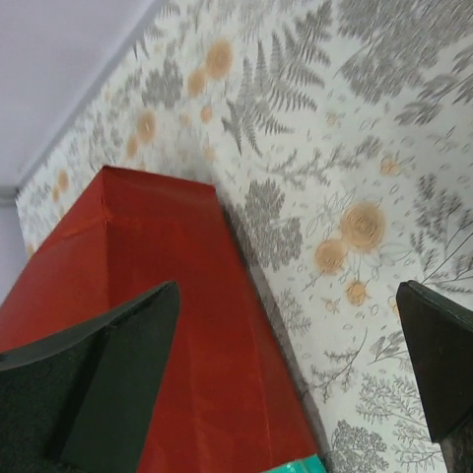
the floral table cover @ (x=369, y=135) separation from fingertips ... 7.7 in
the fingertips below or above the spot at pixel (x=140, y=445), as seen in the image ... above
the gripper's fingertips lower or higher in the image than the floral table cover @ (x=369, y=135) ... lower
